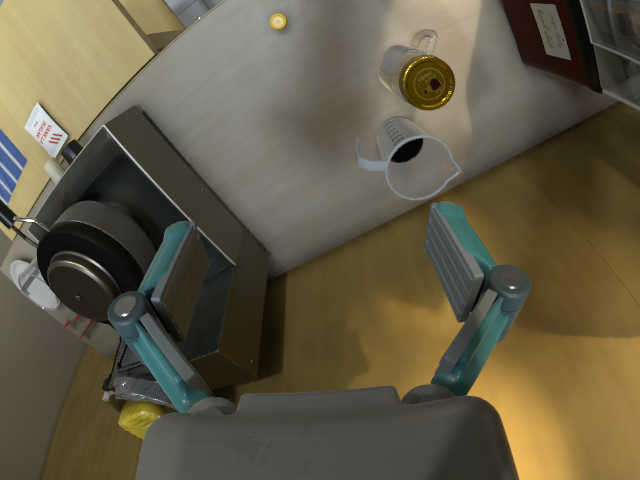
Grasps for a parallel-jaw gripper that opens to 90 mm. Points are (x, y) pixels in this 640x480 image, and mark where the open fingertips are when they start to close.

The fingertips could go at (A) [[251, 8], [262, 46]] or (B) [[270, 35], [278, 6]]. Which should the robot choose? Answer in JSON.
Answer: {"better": "B", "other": "misses"}

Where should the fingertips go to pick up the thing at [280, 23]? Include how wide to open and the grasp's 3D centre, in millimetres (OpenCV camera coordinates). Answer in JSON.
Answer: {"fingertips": [[277, 37], [280, 6]], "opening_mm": 50, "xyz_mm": [-61, -325, 411]}

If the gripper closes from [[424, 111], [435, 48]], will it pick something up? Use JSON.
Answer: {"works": true}

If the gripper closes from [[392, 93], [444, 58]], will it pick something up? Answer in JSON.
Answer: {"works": true}

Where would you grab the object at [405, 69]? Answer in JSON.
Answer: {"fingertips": [[405, 107], [437, 50]]}

